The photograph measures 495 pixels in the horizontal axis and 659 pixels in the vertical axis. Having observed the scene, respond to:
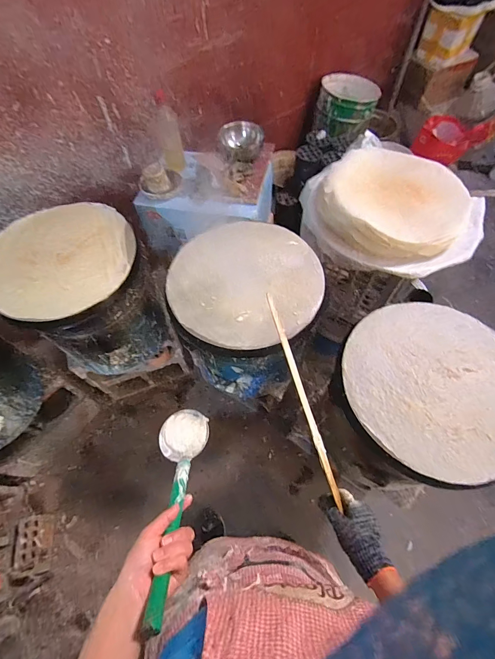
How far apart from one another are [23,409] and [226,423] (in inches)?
31.35

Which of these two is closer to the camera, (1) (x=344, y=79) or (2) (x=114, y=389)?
(2) (x=114, y=389)

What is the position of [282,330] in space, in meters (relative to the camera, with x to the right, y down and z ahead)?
(0.056, 0.001, 0.516)

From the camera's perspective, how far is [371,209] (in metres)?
0.878

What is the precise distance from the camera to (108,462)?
1.448m

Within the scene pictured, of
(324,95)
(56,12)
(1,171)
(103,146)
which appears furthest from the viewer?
(324,95)

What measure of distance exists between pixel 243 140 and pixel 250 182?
0.572 feet

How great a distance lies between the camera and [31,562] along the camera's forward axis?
1.187 meters

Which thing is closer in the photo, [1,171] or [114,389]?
[1,171]

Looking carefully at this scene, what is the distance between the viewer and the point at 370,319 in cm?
75.7

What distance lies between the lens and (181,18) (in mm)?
1156

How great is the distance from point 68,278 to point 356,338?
2.356 ft

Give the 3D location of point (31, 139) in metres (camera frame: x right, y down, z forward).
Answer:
(-0.727, -0.640, 1.094)

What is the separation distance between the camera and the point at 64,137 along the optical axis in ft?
3.792

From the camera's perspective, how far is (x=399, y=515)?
1.271m

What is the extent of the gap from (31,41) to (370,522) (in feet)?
4.790

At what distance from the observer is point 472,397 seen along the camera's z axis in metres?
0.657

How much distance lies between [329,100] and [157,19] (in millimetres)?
1007

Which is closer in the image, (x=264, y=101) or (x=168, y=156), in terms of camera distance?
(x=168, y=156)

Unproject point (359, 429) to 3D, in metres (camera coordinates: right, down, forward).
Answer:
(0.229, 0.206, 0.668)

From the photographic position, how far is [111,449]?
1467 mm

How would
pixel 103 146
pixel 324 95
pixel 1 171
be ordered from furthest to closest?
pixel 324 95 → pixel 103 146 → pixel 1 171

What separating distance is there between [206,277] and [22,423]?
2.544 ft
